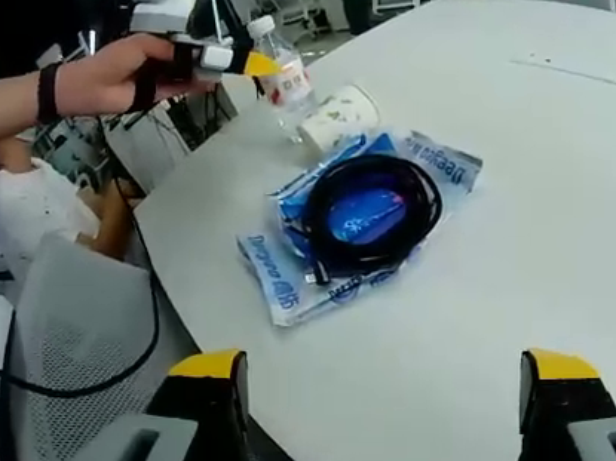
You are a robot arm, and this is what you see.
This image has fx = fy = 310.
Is the point at 451,417 in front of the point at 395,229, as seen from the camera? (Y/N) Y
Hey, which is nearer the camera, the blue packet at 361,224 or the point at 609,276? the point at 609,276
Which object, the point at 569,51 or the point at 598,3, has more distance to the camera? the point at 598,3
Tell me which of the point at 385,341 and the point at 181,237 sits nearer to the lens. the point at 385,341
